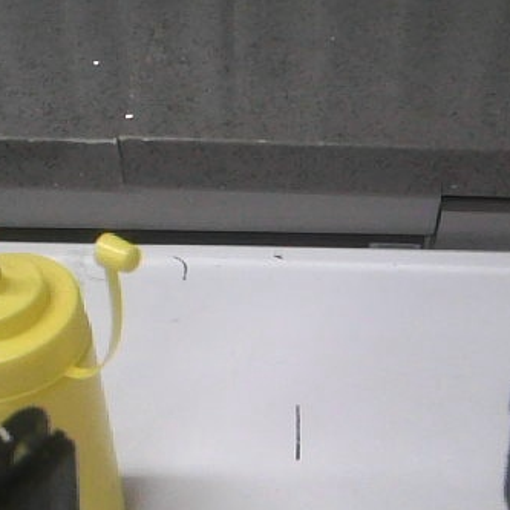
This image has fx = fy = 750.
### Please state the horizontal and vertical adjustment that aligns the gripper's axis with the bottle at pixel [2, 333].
Left: 98 mm; down: 49 mm.

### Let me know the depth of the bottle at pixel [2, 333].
264 mm.

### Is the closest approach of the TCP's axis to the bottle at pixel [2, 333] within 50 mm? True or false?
False.

